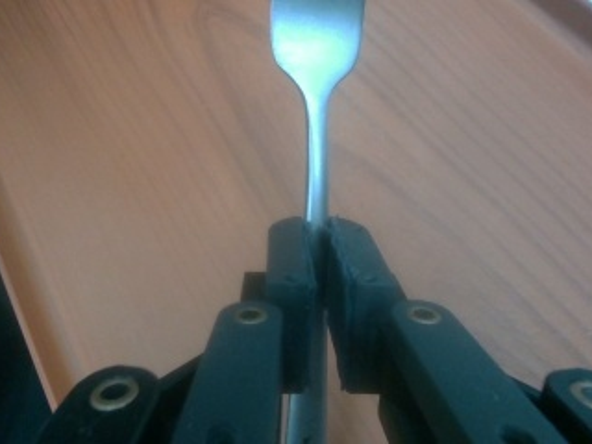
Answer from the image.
What's the as-the-crow-flies distance from the point at <369, 267> to the metal fork at pixel <317, 56>?
[a] 3.5 cm [b] 5.6 cm
b

Can you tell me whether the metal fork at pixel <317, 56> or the brown wooden tray at pixel <117, 139> is closer to the camera?
[a] the metal fork [b] the brown wooden tray
a

Could you figure out which of the point at <63, 348> and the point at <298, 241> is farther away?
[a] the point at <63, 348> [b] the point at <298, 241>
a

From where the camera stands, is the point at <123, 67> or the point at <234, 237> closer?
[a] the point at <123, 67> [b] the point at <234, 237>
b

what is distance of the point at <369, 267> to the camera
[a] 4.1 cm [b] 8.0 cm
b

Depth reading at the point at <209, 110>?
[a] 4.0 cm [b] 19.1 cm [c] 8.7 cm [d] 1.8 cm
b

how far is it the point at <302, 346> to the brown wooden tray at pixel <117, 139>
[a] 16.4 cm [b] 32.3 cm
a

Compute the depth of the point at <302, 346> in camera coordinates.
[a] 14.9 cm [b] 29.4 cm [c] 7.5 cm [d] 3.8 cm
c

